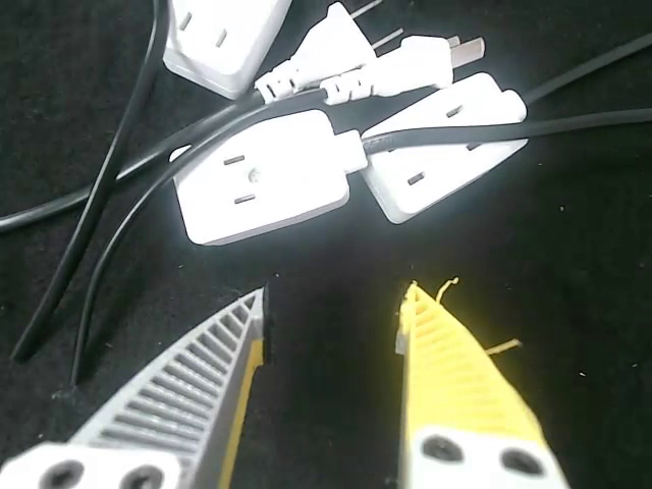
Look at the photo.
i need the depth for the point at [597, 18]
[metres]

roughly 0.176 metres

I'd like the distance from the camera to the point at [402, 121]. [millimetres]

roughly 141 millimetres

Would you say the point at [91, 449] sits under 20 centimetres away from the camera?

yes

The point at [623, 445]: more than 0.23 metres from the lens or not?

no

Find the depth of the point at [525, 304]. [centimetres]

roughly 16.0 centimetres

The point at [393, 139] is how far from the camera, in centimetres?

roughly 13.8 centimetres

